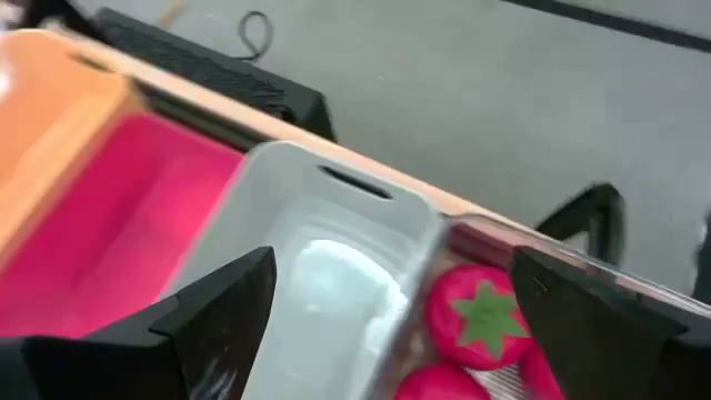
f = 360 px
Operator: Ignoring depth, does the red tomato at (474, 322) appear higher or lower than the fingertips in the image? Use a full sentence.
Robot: In the image, the red tomato at (474, 322) appears lower than the fingertips.
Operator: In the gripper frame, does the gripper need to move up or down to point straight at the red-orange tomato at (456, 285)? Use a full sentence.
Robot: To aim directly at the red-orange tomato at (456, 285), the end effector must shift, in its own frame, down.
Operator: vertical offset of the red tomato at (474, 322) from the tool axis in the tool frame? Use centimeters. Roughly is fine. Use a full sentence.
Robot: The TCP, moving up or down in the gripper's own frame to center on the red tomato at (474, 322), needs to go 9 cm down.
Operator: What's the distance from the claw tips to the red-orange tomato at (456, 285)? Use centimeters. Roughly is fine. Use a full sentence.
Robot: The distance separating the red-orange tomato at (456, 285) from the fingertips is 13 cm.
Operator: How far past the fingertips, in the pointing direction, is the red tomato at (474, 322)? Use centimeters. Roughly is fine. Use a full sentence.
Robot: The fingertips would come level with the red tomato at (474, 322) after a forward move of 8 cm.
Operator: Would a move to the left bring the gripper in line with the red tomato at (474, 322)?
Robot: No.
